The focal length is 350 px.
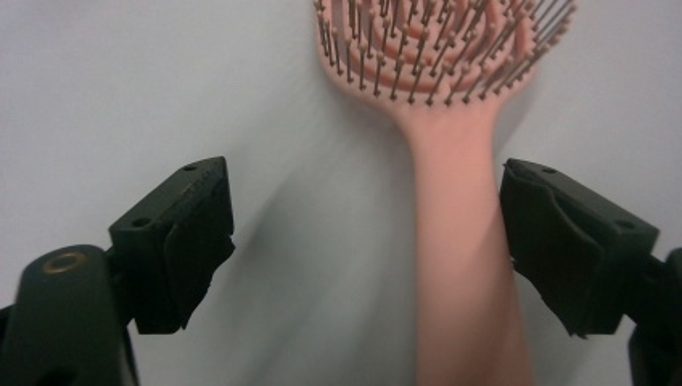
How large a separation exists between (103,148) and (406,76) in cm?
10.5

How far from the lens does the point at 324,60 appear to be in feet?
0.337

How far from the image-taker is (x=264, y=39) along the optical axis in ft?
0.414

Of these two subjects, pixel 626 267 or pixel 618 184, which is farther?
pixel 618 184

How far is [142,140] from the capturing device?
120 mm

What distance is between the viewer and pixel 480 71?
9.9 centimetres

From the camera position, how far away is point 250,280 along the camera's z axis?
4.23 inches

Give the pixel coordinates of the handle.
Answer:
[459,264]

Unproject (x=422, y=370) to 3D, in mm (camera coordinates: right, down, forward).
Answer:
(18, 40, 78)

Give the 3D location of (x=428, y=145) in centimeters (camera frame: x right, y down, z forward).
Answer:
(2.2, -1.2, 8.8)

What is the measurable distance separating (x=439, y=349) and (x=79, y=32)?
0.538 feet

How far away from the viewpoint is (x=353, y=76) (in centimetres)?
9.9

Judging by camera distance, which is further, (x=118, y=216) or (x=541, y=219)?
(x=118, y=216)

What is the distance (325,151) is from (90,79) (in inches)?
3.62

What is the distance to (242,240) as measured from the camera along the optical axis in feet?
0.362

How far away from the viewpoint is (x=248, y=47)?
126 millimetres

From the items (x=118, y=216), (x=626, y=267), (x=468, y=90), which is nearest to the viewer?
(x=626, y=267)

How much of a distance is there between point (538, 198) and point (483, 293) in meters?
0.024
